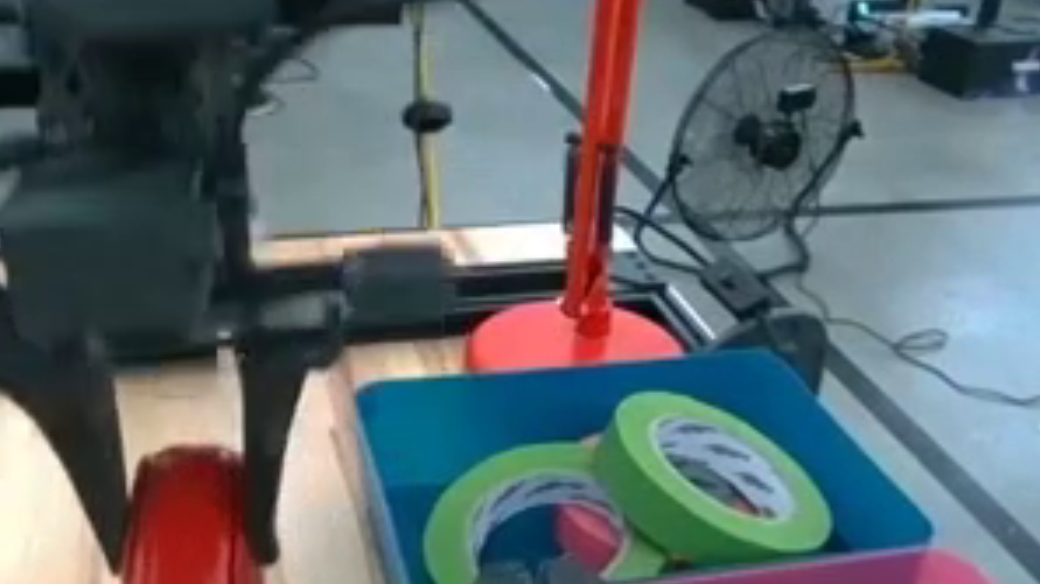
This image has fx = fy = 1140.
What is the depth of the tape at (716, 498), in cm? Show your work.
Actual span ≈ 11.6 cm
Edge pixels: (603, 436), (819, 544)
Span in pixels = sqrt((819 - 603)^2 + (544 - 436)^2) = 241 px
Depth = focal length * actual span / span in pixels = 1140 * 11.6 / 241 = 54.9 cm
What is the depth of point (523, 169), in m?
3.459
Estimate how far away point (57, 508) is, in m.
0.632
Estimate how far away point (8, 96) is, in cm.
117.0
